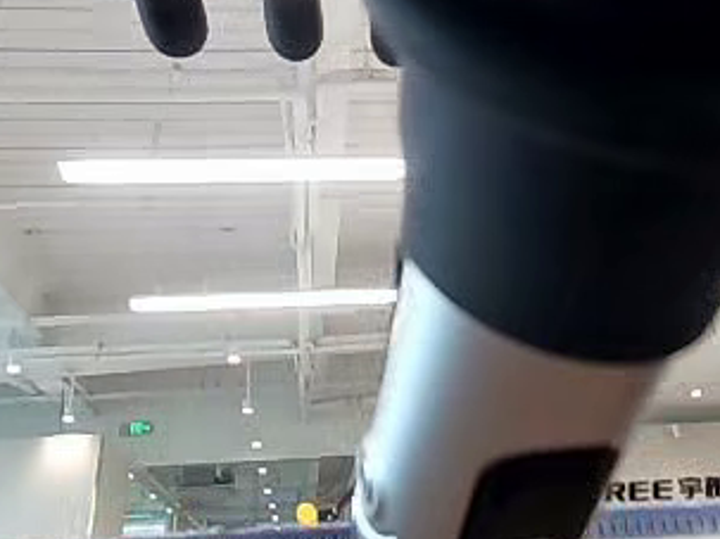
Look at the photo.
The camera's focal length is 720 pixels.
The distance between the camera and the spot at 447,212 comes out to 0.071 metres.
The distance between the camera and the spot at 466,324 comes out to 0.070 metres.
The distance between the camera and the spot at 390,459 comes out to 0.080 metres.
The distance between the camera and the spot at 668,328 comes out to 0.068 metres.
The distance between the camera and the spot at 464,521 comes out to 0.078 metres.
The distance between the camera and the spot at 512,347 comes out to 0.064 metres.
